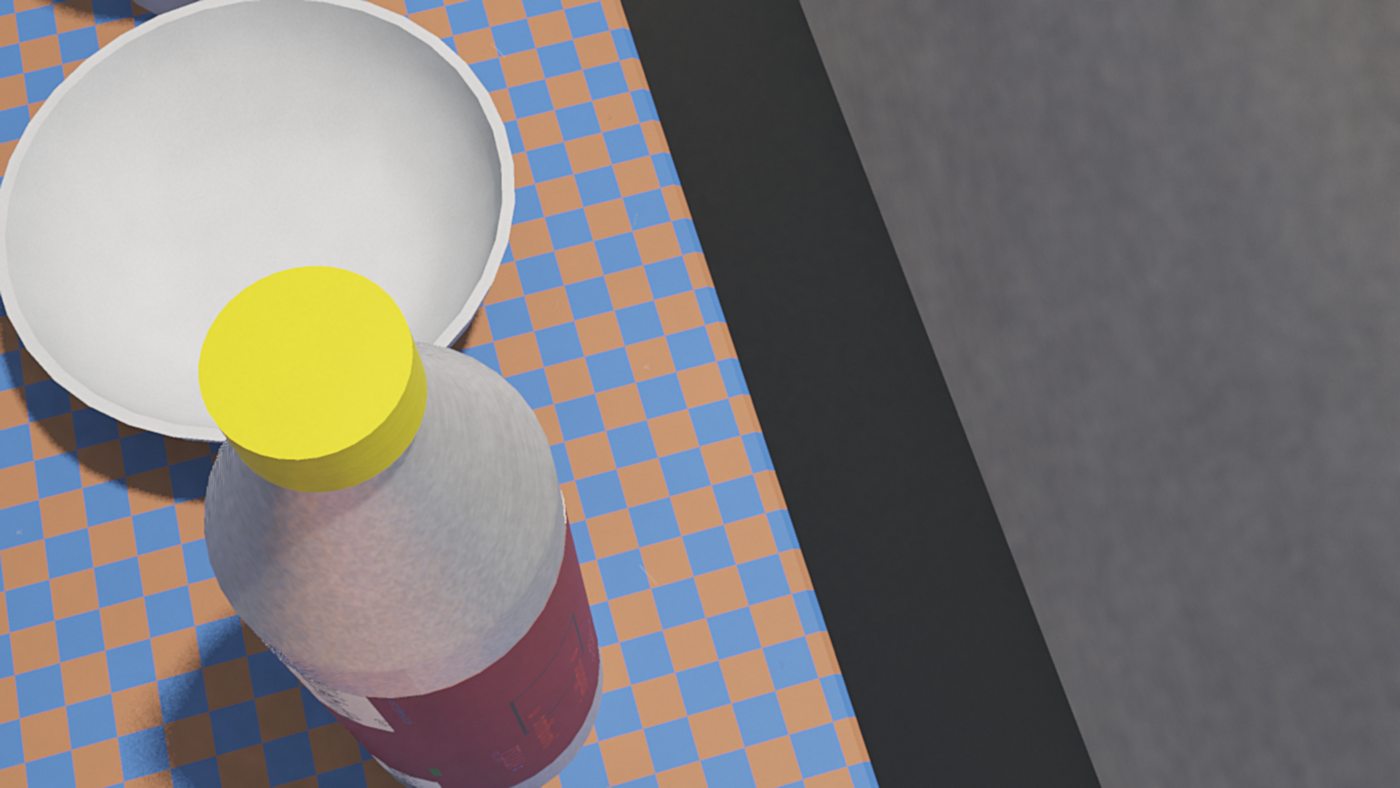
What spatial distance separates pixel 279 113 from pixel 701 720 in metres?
0.204

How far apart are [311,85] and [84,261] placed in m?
0.077

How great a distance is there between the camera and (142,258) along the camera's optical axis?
436 mm

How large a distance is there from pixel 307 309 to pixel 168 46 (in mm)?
235

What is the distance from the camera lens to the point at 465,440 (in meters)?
0.255

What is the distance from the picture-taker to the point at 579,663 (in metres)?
0.342

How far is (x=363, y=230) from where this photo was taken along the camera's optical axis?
0.443 m

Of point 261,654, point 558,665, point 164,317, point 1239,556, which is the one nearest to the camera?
point 558,665

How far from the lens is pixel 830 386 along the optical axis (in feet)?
3.569

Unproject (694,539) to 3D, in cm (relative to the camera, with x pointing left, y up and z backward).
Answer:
(0.1, -3.7, -41.0)

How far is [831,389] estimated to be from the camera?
3.566 ft

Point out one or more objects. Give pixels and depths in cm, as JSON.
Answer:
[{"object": "bowl", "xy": [244, 190], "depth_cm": 44.8}]

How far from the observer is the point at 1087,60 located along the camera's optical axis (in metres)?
0.710

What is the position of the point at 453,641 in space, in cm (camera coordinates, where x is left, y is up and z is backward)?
(4.0, -4.1, -26.6)

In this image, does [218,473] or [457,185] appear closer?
[218,473]

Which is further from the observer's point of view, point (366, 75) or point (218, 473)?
point (366, 75)

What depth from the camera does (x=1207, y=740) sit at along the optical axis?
78.4 cm

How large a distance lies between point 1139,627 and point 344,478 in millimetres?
676
